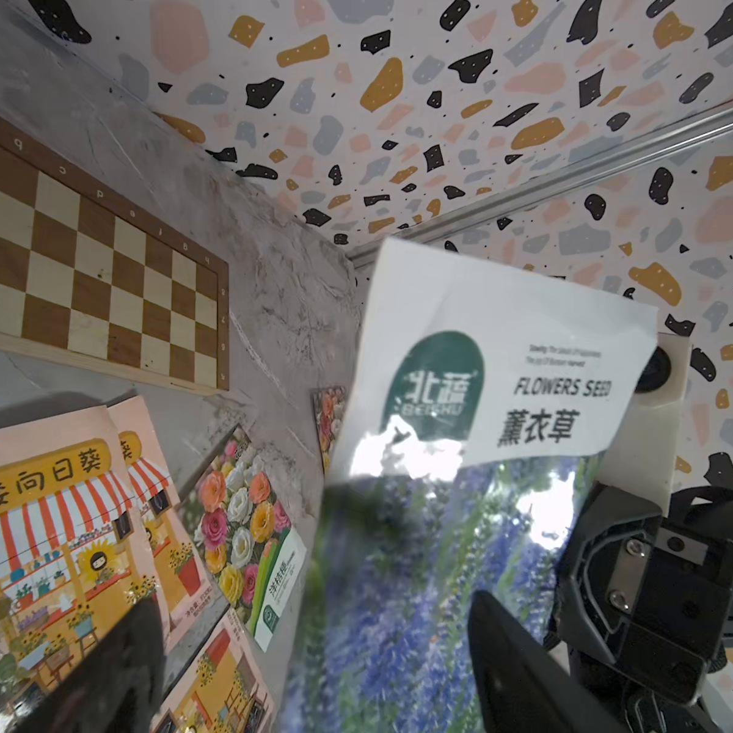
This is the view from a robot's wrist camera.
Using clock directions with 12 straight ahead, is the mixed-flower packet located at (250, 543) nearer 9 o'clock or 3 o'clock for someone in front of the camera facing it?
3 o'clock

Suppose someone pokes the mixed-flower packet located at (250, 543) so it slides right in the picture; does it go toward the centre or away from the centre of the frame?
toward the centre

